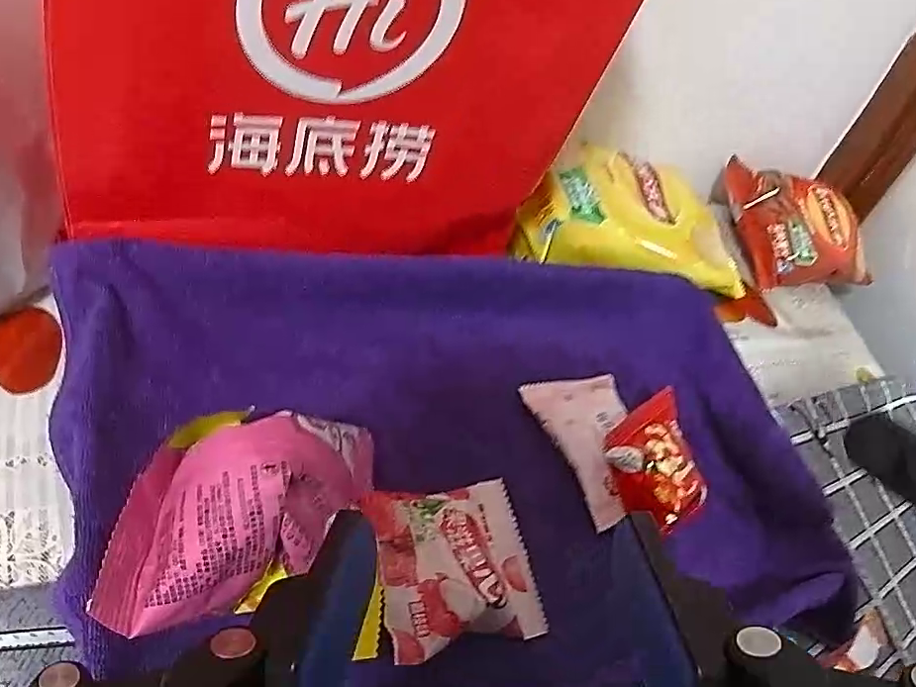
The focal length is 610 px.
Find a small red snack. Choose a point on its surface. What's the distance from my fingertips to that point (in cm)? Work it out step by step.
Where the fingertips would meet: pixel (492, 529), depth ≈ 13.1 cm
Small red snack: pixel (654, 465), depth ≈ 26.0 cm
Ahead = object depth - fingertip depth = 26.0 - 13.1 = 12.9 cm
Right of the fingertips ≈ 7.1 cm
Down from the fingertips ≈ 0.7 cm
Distance = sqrt(ahead^2 + right^2 + down^2) = sqrt(12.9^2 + 7.1^2 + 0.7^2) = 14.7 cm
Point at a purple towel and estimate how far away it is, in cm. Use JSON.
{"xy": [406, 356], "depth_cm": 29.0}
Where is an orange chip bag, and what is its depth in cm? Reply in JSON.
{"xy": [792, 228], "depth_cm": 47.8}
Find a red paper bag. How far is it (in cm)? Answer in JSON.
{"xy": [327, 10], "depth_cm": 18.5}
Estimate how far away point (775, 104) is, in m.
0.483
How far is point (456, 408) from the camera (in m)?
0.284
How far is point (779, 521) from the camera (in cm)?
29.3
